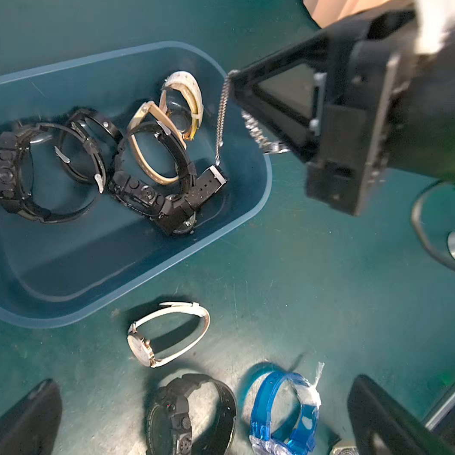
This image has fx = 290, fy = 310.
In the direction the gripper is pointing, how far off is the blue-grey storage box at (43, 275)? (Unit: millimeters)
123 millimeters.
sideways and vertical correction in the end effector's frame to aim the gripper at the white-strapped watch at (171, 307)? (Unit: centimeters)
Left by 3.0 centimeters; down by 10.0 centimeters.
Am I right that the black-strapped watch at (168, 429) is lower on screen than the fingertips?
Yes.
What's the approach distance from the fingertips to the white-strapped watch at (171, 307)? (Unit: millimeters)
132 millimeters.
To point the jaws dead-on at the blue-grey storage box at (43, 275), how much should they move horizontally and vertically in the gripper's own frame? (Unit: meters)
Left by 0.131 meters; down by 0.059 meters.
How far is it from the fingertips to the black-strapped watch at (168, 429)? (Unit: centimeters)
15.5 centimeters.
